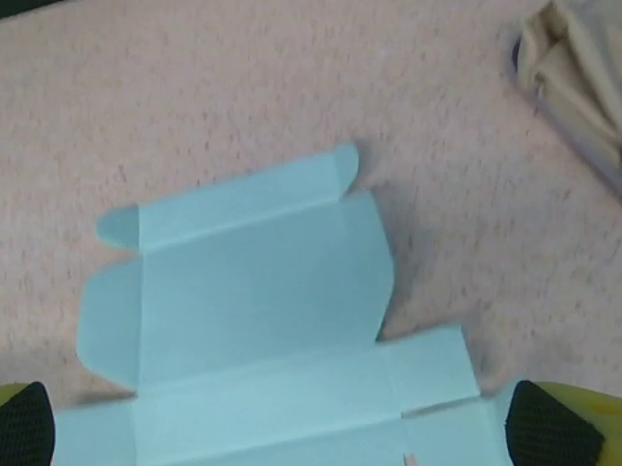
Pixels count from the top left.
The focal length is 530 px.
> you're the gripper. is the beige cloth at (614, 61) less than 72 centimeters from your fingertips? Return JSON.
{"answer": true}
